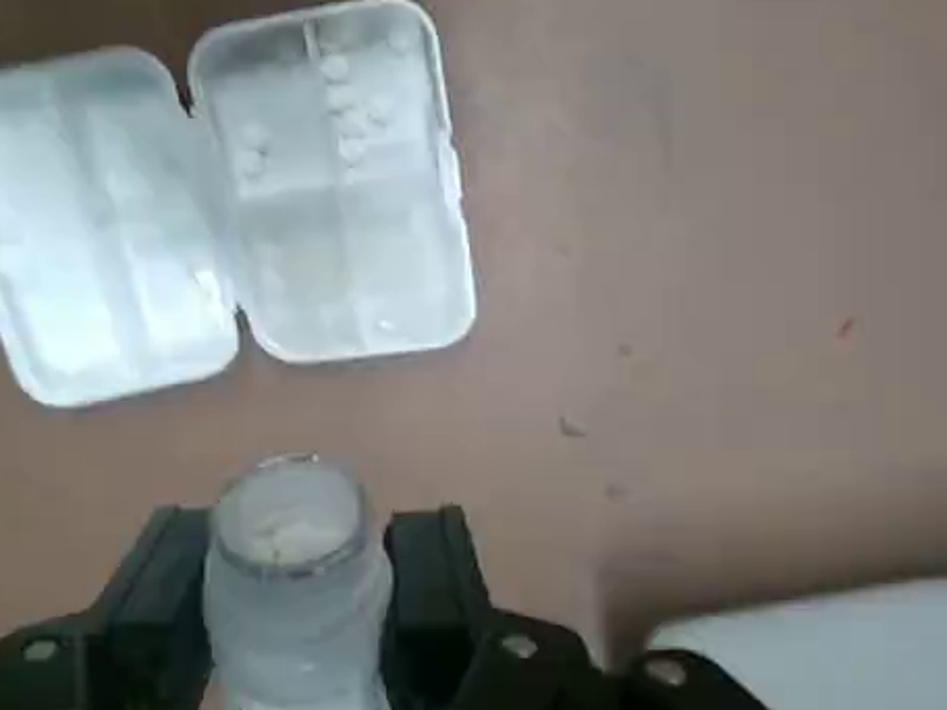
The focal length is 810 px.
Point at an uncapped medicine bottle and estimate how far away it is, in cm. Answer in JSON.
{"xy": [289, 638], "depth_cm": 11.0}
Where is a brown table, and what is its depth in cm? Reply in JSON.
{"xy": [727, 34], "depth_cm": 24.6}
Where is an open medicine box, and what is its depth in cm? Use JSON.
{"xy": [82, 233], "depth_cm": 25.7}
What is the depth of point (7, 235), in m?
0.253
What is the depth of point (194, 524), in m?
0.137
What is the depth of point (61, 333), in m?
0.267
